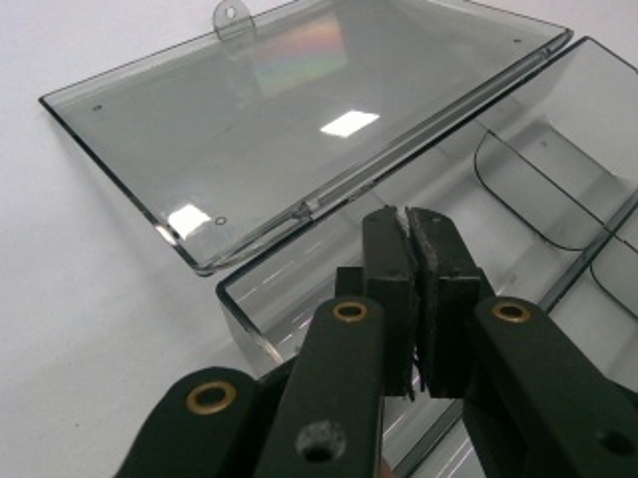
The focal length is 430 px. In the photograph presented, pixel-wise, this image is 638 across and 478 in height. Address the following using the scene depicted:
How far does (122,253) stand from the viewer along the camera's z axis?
154mm

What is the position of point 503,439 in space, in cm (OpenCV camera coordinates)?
(2.8, 3.0, 6.2)

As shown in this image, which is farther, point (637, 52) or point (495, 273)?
point (637, 52)

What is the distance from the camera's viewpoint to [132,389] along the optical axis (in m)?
0.133

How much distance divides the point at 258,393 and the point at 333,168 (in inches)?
5.09

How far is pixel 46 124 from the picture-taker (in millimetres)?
179

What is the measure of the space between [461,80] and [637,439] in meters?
0.205

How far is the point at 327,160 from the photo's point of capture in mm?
182

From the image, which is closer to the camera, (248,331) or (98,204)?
(248,331)

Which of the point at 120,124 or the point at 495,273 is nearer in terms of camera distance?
the point at 495,273

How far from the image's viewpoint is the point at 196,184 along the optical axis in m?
0.171

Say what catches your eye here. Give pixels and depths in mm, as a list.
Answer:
- lid (266,110): 194 mm

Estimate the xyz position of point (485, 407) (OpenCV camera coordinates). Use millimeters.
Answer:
(27, 28, 69)

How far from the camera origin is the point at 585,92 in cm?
18.0

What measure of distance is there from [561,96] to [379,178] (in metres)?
0.126

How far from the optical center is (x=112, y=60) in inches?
7.87

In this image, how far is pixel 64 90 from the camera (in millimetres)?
188

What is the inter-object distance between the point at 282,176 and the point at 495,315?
0.401 ft
